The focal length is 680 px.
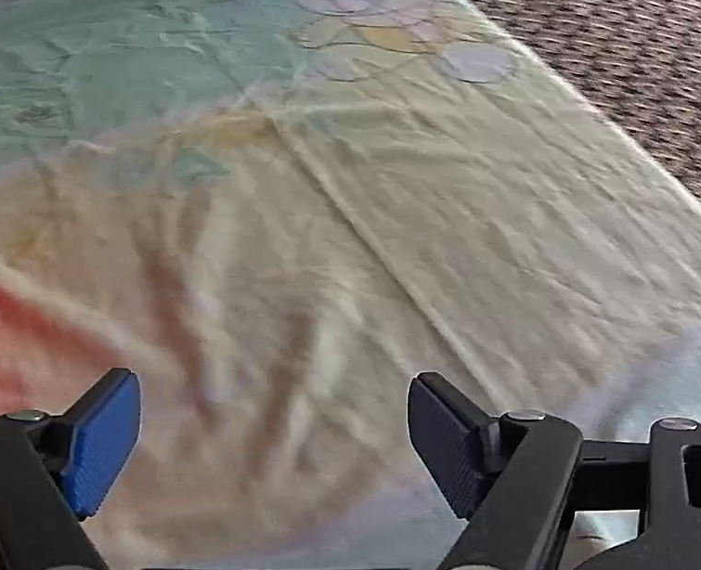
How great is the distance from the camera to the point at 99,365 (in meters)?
0.325

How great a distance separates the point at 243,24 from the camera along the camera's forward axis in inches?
21.47

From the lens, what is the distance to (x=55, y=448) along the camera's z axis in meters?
0.089

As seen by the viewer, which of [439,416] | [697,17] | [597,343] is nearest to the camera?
[439,416]

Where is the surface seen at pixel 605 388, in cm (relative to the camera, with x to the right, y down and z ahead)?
(12.5, 5.2, 31.9)

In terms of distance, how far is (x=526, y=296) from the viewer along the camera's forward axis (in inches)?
14.09

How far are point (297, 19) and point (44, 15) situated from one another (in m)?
0.249

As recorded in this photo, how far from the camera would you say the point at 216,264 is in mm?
372

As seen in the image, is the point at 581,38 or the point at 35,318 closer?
the point at 35,318

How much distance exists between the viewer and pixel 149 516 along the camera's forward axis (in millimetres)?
274

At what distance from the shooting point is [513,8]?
83.3 cm

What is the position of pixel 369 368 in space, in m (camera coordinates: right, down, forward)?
(0.009, 0.040, 0.329)

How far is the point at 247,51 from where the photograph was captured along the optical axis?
51.9 cm

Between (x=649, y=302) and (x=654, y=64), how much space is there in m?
0.531

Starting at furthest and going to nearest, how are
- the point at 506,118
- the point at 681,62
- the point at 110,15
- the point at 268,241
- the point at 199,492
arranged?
1. the point at 681,62
2. the point at 110,15
3. the point at 506,118
4. the point at 268,241
5. the point at 199,492

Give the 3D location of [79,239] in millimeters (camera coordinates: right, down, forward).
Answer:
(-158, -25, 383)

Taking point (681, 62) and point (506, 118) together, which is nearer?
point (506, 118)

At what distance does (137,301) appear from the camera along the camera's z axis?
0.353m

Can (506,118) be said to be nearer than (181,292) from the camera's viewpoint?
No

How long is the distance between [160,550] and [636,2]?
0.928m

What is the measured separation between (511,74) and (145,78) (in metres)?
0.279

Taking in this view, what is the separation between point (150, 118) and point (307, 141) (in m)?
0.116

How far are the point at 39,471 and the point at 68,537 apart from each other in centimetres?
1.5
